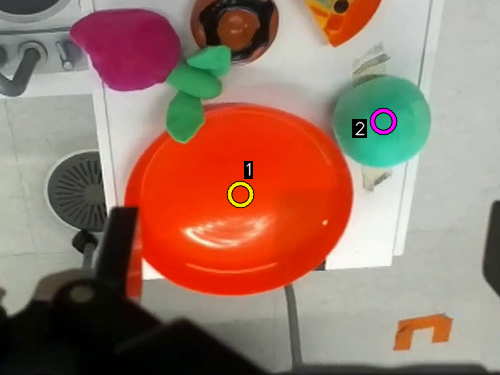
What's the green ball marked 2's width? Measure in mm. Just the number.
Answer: 68
